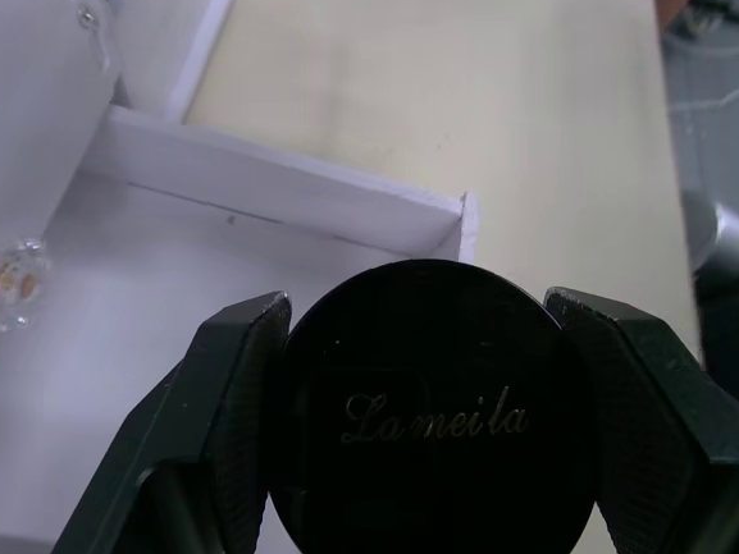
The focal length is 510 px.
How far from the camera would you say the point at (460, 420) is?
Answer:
Approx. 74 mm
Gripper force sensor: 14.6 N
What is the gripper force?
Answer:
The gripper force is 14.6 N.
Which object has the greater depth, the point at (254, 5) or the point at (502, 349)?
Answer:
The point at (254, 5)
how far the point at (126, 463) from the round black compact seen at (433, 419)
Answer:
Approx. 40 mm
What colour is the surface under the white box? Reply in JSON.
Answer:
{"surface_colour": "cream"}
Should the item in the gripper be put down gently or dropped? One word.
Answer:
Gently
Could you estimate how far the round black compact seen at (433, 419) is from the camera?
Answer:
Approx. 74 mm
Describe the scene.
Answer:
A gripper holds a round, glossy black object with "Lameila" written on it in script. Below it is an open, shallow white box or drawer on a pale cream surface. A small clear, faceted-looking item is at the left edge, and the right edge shows a blurry grey background.
